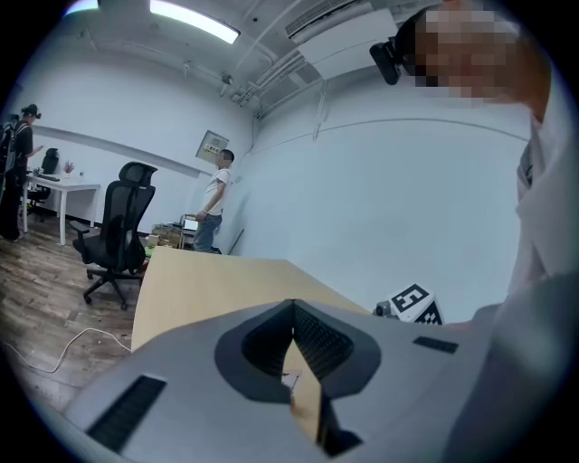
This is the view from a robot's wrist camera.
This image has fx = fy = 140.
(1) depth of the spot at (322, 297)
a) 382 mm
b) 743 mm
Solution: b
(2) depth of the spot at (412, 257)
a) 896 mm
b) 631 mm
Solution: b
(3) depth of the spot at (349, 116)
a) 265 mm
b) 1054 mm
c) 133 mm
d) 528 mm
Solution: b
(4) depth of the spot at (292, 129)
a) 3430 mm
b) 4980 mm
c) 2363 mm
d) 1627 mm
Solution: d
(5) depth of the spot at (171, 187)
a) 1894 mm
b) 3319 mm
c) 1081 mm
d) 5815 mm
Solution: a
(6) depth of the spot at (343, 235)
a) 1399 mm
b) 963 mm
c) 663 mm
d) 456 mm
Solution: b
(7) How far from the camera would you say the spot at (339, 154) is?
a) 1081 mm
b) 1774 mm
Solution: a
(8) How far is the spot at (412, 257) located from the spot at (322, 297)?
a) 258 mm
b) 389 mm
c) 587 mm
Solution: c
